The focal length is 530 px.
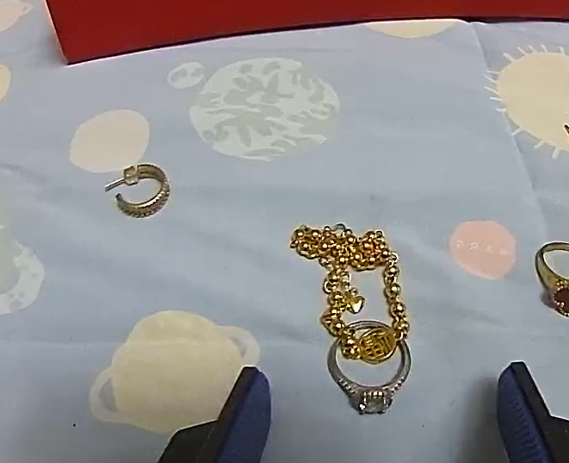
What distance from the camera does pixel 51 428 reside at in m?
0.122

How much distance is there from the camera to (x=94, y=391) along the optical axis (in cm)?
12.7

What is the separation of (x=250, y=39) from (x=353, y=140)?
69 millimetres

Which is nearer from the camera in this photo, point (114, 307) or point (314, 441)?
point (314, 441)

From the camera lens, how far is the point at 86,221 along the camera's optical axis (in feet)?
0.520

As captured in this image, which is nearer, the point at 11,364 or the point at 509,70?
the point at 11,364

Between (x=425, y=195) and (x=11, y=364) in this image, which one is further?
(x=425, y=195)

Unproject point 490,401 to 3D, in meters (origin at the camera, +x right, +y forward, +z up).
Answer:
(0.050, 0.120, -0.042)

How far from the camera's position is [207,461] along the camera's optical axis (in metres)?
0.087

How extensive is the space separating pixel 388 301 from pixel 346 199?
0.118 ft

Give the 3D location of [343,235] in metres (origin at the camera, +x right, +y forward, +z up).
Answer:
(0.017, 0.151, -0.001)

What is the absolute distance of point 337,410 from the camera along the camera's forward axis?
122 millimetres

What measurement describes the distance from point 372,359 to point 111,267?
7.7cm

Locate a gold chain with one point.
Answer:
[353,272]

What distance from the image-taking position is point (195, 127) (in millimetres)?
178

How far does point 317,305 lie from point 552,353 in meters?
0.064

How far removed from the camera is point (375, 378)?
12.6 cm

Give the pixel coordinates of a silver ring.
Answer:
(369, 369)

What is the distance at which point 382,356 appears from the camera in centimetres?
12.9
